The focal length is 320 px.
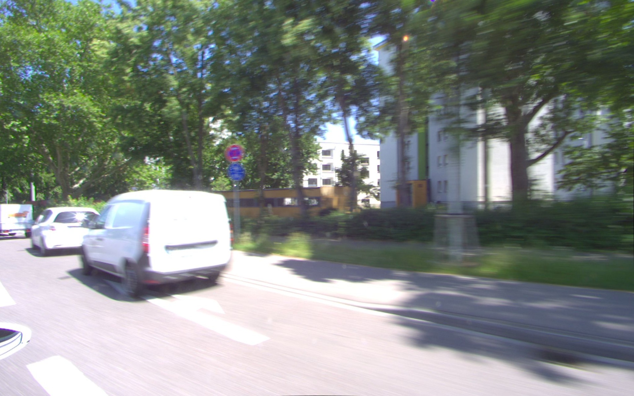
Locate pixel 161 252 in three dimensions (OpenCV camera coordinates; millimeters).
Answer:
(-2531, 755, 5272)

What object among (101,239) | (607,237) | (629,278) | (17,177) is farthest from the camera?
(17,177)

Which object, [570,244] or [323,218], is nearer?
[570,244]

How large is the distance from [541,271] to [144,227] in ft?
23.0

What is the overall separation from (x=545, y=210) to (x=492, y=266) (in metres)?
4.23

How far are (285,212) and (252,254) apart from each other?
31.2ft

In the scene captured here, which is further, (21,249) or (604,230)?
(21,249)

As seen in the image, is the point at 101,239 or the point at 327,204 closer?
the point at 101,239

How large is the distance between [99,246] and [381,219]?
334 inches

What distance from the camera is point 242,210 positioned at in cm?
2087

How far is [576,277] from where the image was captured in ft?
18.4

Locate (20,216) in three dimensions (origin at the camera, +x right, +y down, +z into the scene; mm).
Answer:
(-14804, 617, 16162)

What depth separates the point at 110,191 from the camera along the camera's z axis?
4524 centimetres

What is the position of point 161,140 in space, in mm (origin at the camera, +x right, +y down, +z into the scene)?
(-10266, -4065, 21395)

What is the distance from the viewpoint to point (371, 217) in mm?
11909

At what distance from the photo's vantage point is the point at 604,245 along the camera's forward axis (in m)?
8.48

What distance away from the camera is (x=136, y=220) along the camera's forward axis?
5382 millimetres

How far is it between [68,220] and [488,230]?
44.2 ft

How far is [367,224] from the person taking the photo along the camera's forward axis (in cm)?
1210

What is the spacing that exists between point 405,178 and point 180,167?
13.6 m

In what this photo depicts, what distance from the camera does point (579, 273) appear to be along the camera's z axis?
5660 millimetres

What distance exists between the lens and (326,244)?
869cm

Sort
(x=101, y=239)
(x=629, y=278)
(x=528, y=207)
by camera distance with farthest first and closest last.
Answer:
(x=528, y=207) → (x=101, y=239) → (x=629, y=278)
